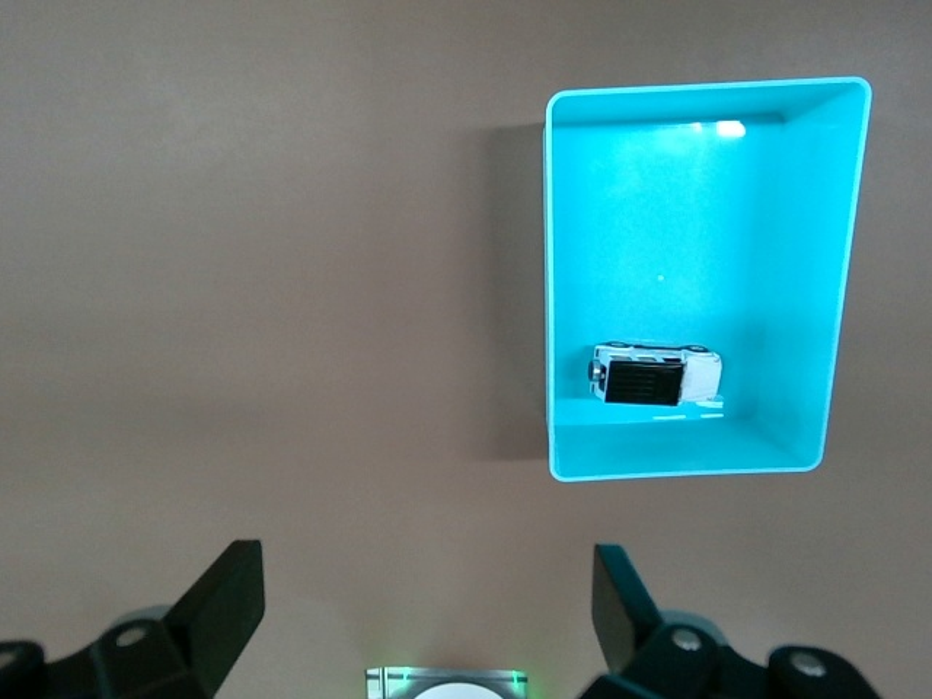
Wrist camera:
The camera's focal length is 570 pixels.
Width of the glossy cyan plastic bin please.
24.8 centimeters
